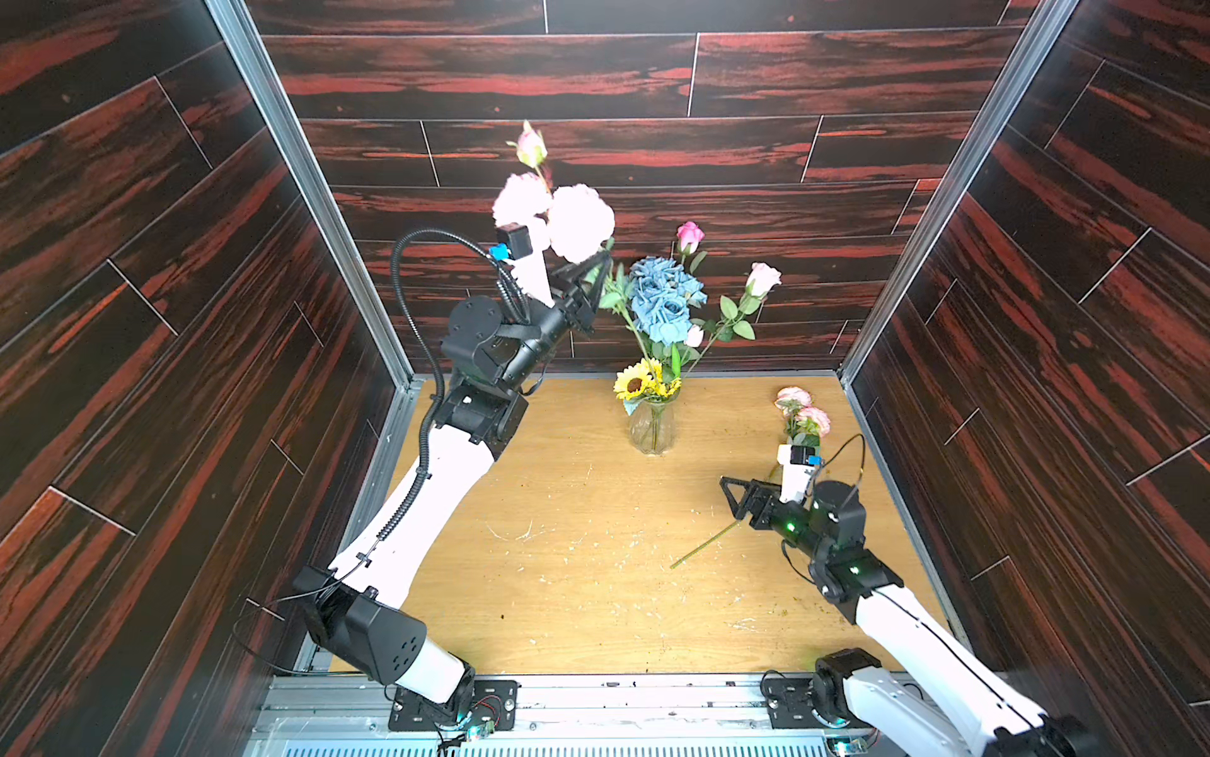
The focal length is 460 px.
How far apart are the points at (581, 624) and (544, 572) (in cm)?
12.2
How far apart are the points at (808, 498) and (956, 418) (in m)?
0.46
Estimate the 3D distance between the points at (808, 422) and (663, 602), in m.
0.54
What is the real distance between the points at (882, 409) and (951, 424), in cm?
23.2
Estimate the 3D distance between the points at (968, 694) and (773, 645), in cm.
39.1
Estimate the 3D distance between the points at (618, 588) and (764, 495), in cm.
34.3
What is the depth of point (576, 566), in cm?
90.8
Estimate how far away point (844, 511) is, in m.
0.60
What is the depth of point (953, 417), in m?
0.88
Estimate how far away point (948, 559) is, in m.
0.91
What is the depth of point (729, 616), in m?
0.84
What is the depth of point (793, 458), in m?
0.72
